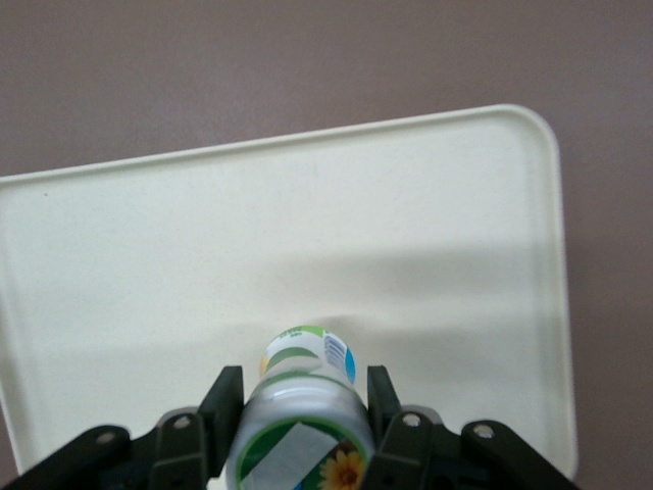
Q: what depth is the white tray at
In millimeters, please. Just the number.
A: 258
